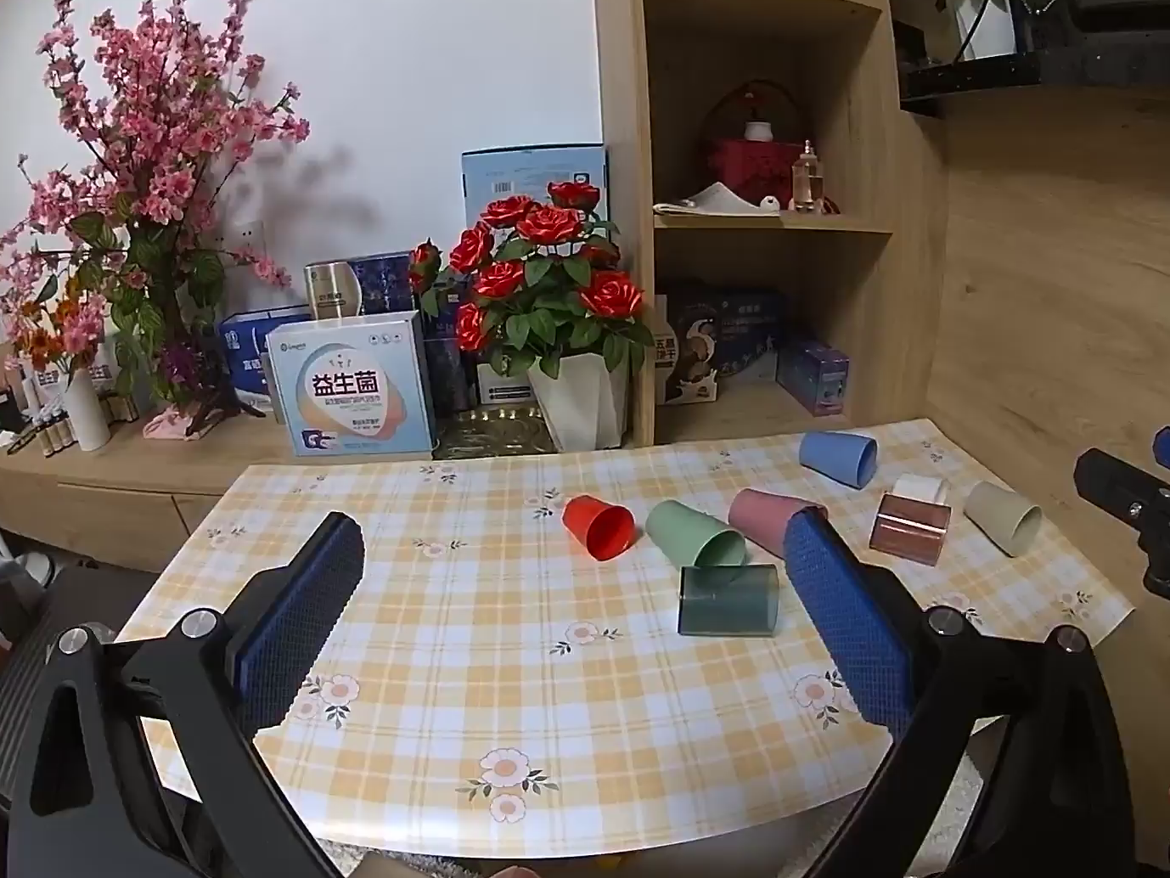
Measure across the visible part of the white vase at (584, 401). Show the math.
Real span ≈ 13.2 cm
Edges: (541, 407), (625, 397)
Apparent span = √((625 - 541)² + (407 - 397)²) = 85 px
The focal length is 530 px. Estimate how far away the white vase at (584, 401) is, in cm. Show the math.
Depth = focal length × real span / apparent span = 530 × 13.2 / 85 = 82.3 cm
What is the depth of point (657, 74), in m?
0.905
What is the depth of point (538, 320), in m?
0.654
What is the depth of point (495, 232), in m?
0.720
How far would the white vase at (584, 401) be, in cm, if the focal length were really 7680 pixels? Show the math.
Depth = focal length × real span / apparent span = 7680 × 13.2 / 85 = 1192.7 cm
